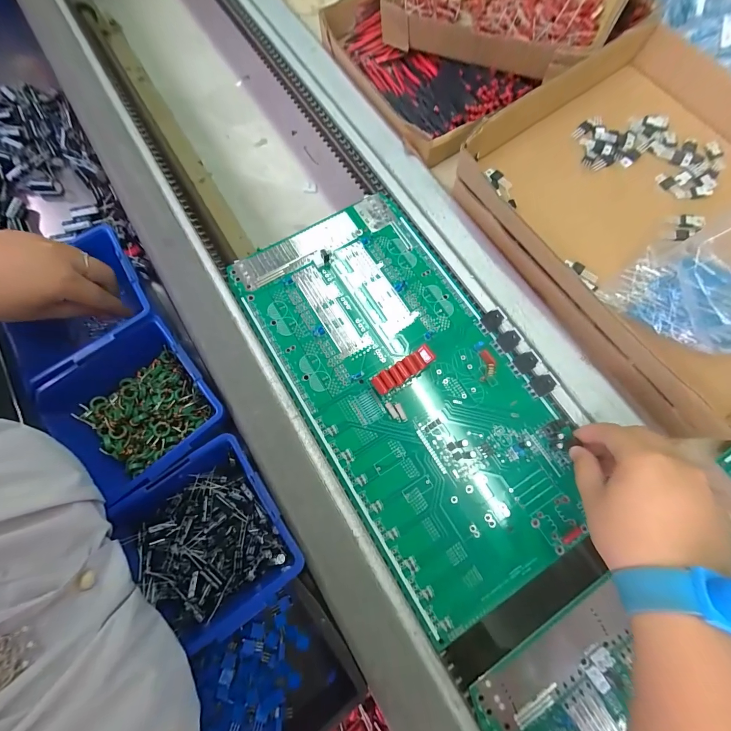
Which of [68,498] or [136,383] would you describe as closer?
[68,498]

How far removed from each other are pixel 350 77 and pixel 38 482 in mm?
483

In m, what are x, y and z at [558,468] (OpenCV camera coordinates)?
(0.158, 0.084, 0.277)

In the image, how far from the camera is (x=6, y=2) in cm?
52.4

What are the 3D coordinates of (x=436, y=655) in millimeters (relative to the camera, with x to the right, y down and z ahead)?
(50, 204, 238)

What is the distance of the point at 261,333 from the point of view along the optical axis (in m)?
0.310

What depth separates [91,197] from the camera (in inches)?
16.70

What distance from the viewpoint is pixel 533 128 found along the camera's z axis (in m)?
0.326

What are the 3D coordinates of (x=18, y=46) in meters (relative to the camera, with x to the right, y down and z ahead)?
(-0.567, -0.521, 0.552)

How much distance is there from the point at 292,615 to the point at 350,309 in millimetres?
266

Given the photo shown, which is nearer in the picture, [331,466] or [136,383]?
[331,466]

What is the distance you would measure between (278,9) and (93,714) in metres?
0.695

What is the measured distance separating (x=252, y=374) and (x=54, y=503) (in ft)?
0.481

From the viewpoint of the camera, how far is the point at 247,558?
271 millimetres

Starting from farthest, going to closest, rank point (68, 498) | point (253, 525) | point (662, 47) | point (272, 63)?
1. point (272, 63)
2. point (662, 47)
3. point (253, 525)
4. point (68, 498)

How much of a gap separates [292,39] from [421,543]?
0.584 m

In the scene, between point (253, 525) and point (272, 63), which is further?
point (272, 63)

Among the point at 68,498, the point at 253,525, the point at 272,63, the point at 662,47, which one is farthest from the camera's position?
the point at 272,63

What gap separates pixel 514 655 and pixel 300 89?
60.7 cm

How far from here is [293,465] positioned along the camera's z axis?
26.8cm

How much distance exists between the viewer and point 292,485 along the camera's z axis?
262mm

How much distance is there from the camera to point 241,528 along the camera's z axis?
11.24 inches

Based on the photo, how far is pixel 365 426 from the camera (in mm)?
287
